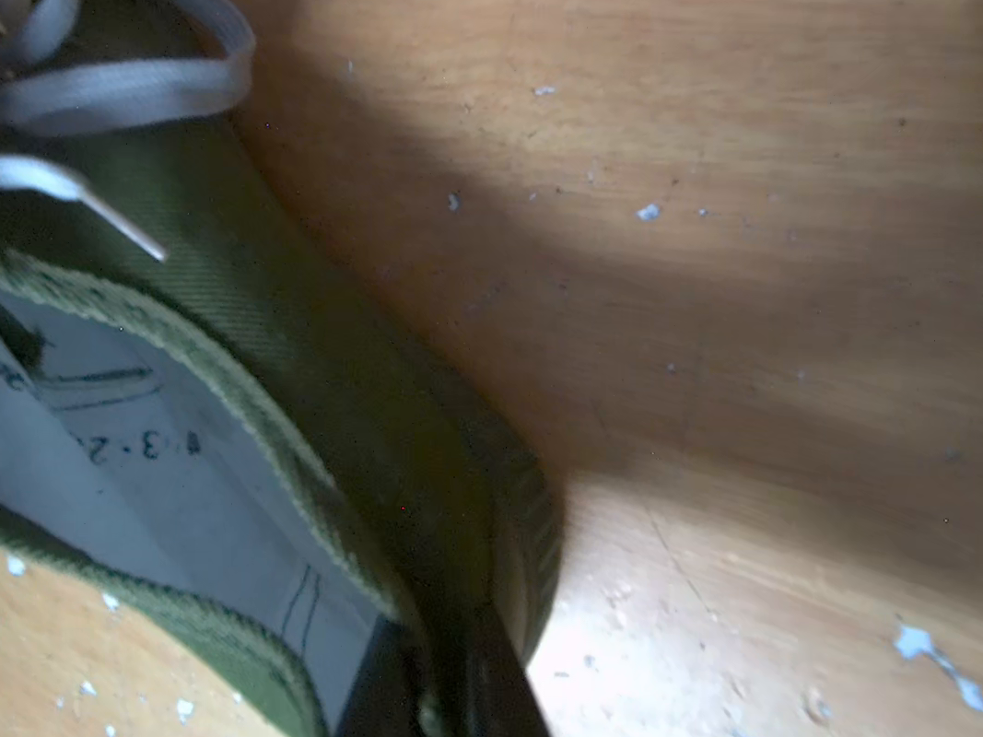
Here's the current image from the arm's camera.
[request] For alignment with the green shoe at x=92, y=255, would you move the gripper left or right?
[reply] Left.
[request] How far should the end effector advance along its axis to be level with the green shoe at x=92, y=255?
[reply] 4.3 cm.
